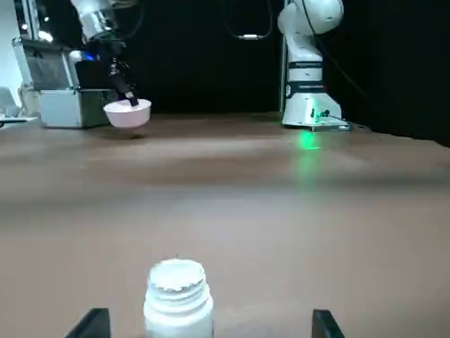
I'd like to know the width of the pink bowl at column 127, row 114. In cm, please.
7.0
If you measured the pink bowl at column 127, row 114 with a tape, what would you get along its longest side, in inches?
4.2
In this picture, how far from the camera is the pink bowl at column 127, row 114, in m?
0.848
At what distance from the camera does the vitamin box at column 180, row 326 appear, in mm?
152
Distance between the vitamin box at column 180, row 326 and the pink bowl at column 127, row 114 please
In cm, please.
78.1
